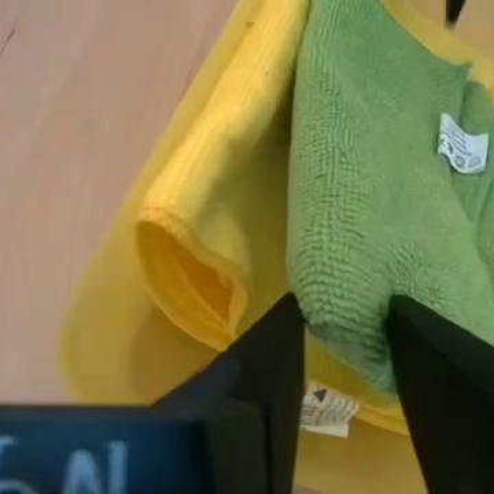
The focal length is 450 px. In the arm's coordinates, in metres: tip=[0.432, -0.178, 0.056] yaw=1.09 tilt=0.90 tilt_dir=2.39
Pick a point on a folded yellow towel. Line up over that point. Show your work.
Folded yellow towel: at (207, 206)
Going straight down, the gripper lands at: (342, 322)
Error right in the picture ~ -0.036 m
Error up in the picture ~ 0.023 m
Picture right, in the arm's axes = (cos(yaw), sin(yaw)) = (cos(1.09), sin(1.09)) = (0.462, 0.887)
Picture up, in the arm's axes = (-sin(yaw), cos(yaw)) = (-0.887, 0.462)
Move = error right * picture right + error up * picture up = -0.036 * (0.462, 0.887) + 0.023 * (-0.887, 0.462) = (-0.037, -0.021) m
New position = tip + move = (0.432, -0.178) + (-0.037, -0.021) = (0.395, -0.199) m
Distance to move = sqrt((-0.037)**2 + (-0.021)**2) = 0.043 m
Lined up before moving (within 0.02 m)? 0.043 >= 0.02, so no
